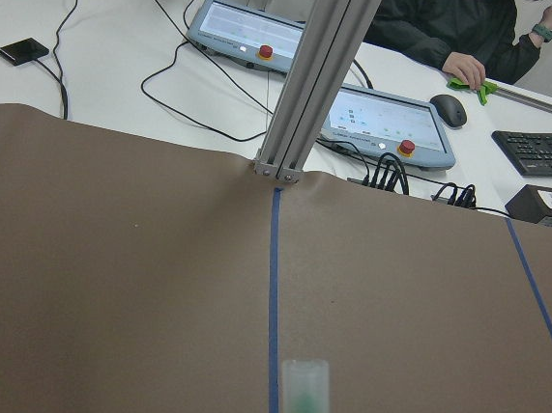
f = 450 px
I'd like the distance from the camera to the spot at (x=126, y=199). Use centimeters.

It's about 55.2 centimeters away.

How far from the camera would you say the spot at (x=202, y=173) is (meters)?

Around 0.616 meters.

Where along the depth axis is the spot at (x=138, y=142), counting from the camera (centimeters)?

Around 61.8 centimeters.

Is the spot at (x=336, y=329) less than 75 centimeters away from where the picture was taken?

yep

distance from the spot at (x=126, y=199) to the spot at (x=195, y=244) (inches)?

My estimate is 4.1 inches.

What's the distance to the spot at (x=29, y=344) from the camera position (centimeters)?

The depth is 41.6 centimeters.

